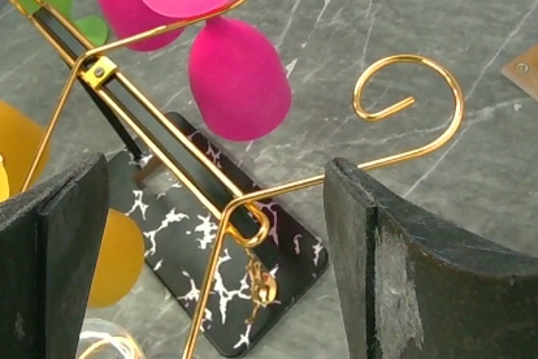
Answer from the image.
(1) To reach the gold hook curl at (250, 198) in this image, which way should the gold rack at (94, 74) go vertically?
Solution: Down.
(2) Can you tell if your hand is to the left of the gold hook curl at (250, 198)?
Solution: Yes.
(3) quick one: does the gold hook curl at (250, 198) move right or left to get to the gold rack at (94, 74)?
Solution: Left.
